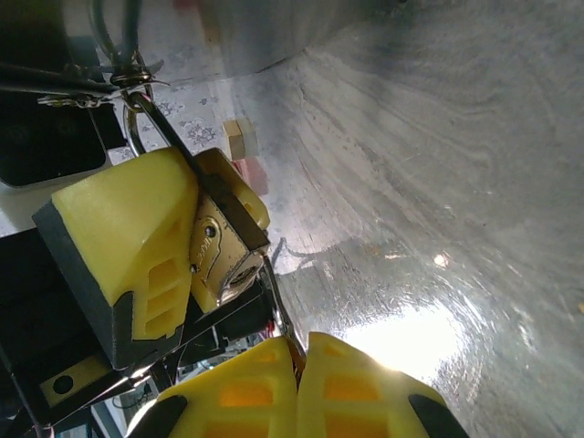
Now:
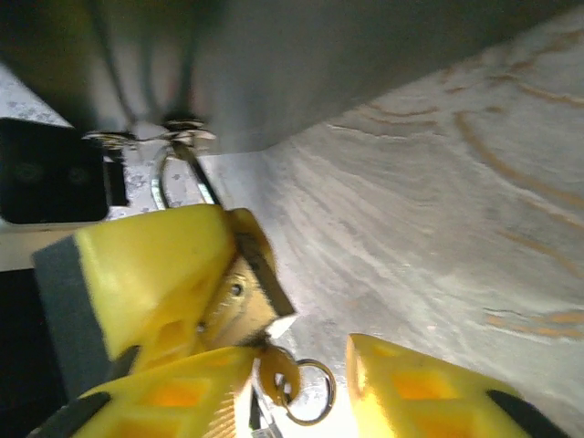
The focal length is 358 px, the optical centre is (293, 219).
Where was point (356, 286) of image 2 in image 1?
[378, 230]
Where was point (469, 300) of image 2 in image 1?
[548, 272]
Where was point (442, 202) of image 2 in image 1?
[509, 103]
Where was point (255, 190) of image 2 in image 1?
[268, 109]
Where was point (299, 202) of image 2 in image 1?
[311, 120]
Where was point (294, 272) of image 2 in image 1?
[313, 206]
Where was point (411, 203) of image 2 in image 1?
[454, 109]
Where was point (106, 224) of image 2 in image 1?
moved
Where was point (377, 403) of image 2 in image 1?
on the gripper
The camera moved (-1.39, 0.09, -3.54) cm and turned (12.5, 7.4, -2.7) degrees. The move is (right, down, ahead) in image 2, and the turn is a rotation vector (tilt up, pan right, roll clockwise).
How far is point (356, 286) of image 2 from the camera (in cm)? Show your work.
Same point in image 1: (378, 230)
Lens distortion: small
Corrected for the turn = (378, 230) rotated by (-12.5, -7.4, 2.7) degrees = (330, 312)
Shift in x = 330 - 356 = -26 px
Pixels from centre = 330 - 293 = 37 px
Depth = (focal length · move right - pixels from centre · move ahead) / shift = (358 · (-1.39) - 37 · (-3.54)) / (-26) = (-497.62 - (-130.98)) / (-26) = -366.64 / (-26) = 14.1 cm
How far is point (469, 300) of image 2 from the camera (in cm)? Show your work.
Same point in image 1: (548, 272)
Lens distortion: small
Corrected for the turn = (548, 272) rotated by (-12.5, -7.4, 2.7) degrees = (492, 359)
Shift in y = 359 - 300 = 59 px
Pixels from centre = 359 - 219 = 140 px
Depth = (focal length · move down - pixels from centre · move ahead) / shift = (358 · 0.09 - 140 · (-3.54)) / 59 = (32.22 - (-495.6)) / 59 = 527.82 / 59 = 8.9 cm
